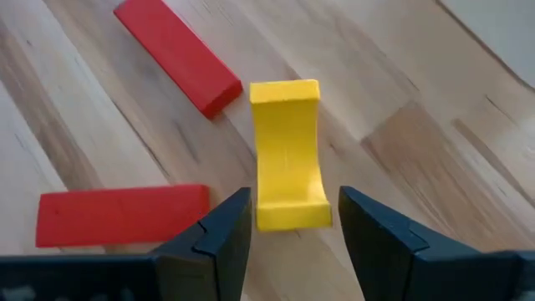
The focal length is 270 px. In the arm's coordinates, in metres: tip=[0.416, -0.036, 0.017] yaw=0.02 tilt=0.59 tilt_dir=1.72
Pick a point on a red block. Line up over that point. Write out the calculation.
Red block: at (114, 216)
Spot straight below the gripper: (298, 197)
Offset right in the image: about -0.083 m
Offset up in the image: about -0.008 m
Image right, in the arm's axes = (cos(yaw), sin(yaw)) = (cos(0.02), sin(0.02)) = (1.000, 0.020)
Image up, in the arm's axes = (-sin(yaw), cos(yaw)) = (-0.020, 1.000)
Move = offset right * image right + offset up * image up = -0.083 * (1.000, 0.020) + (-0.008) * (-0.020, 1.000) = (-0.083, -0.010) m
New position = tip + move = (0.416, -0.036) + (-0.083, -0.010) = (0.333, -0.046) m
Length of the move = sqrt((-0.083)^2 + (-0.010)^2) = 0.084 m
Lined up to begin with (within 0.02 m)? 0.084 >= 0.02, so no
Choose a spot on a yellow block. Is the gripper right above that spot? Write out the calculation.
Yellow block: at (294, 206)
Spot straight below the gripper: (298, 197)
Offset right in the image: about -0.001 m
Offset up in the image: about -0.004 m
Image right, in the arm's axes = (cos(yaw), sin(yaw)) = (cos(0.02), sin(0.02)) = (1.000, 0.020)
Image up, in the arm's axes = (-sin(yaw), cos(yaw)) = (-0.020, 1.000)
Move = offset right * image right + offset up * image up = -0.001 * (1.000, 0.020) + (-0.004) * (-0.020, 1.000) = (-0.001, -0.004) m
New position = tip + move = (0.416, -0.036) + (-0.001, -0.004) = (0.415, -0.040) m
Length of the move = sqrt((-0.001)^2 + (-0.004)^2) = 0.004 m
Lined up (within 0.02 m)? 0.004 < 0.02, so yes
